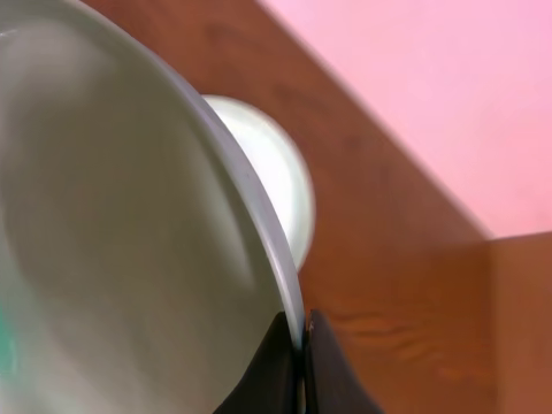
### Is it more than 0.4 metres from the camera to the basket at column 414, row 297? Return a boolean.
I can't tell, because I don't see any basket.

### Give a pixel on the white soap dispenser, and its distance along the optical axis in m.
No white soap dispenser in view, so I can't say.

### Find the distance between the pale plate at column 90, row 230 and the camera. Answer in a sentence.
From where the picture was taken, the pale plate at column 90, row 230 is about 0.119 metres away.

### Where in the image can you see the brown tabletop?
column 400, row 311

